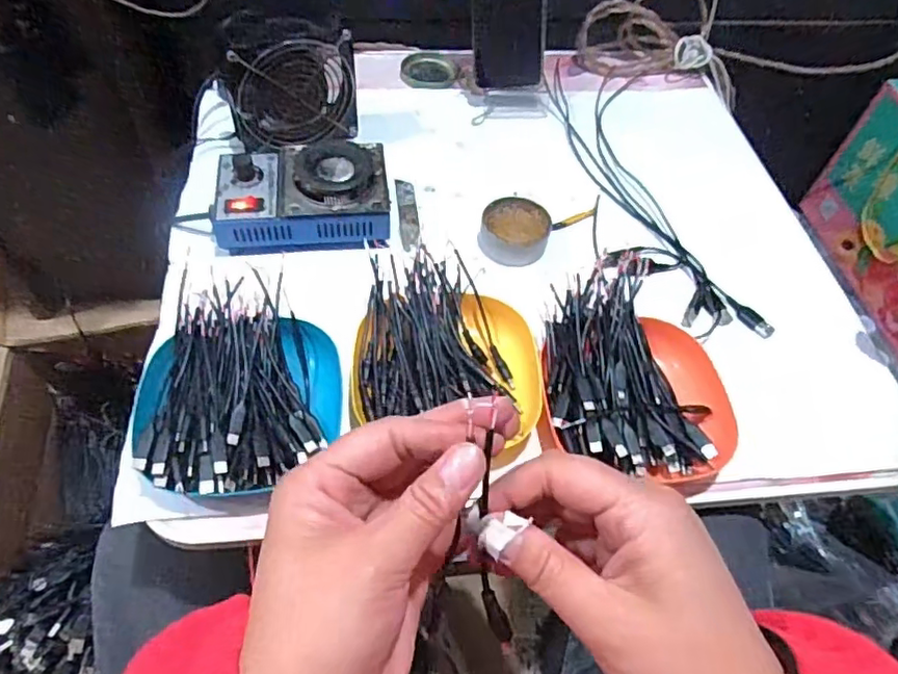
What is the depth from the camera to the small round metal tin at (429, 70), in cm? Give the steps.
Edge pixels: (400, 69), (459, 72)
True size across the line of sight ≈ 7.0 cm
Apparent size = sqrt((459 - 400)^2 + (72 - 69)^2) = 59 px
Focal length ≈ 620 px
Depth = focal length * true size / apparent size = 620 * 7.0 / 59 = 73.6 cm
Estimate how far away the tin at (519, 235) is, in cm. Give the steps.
Edge pixels: (479, 231), (551, 231)
True size across the line of sight ≈ 6.6 cm
Apparent size = 551 - 479 = 72 px
Depth = focal length * true size / apparent size = 620 * 6.6 / 72 = 56.8 cm
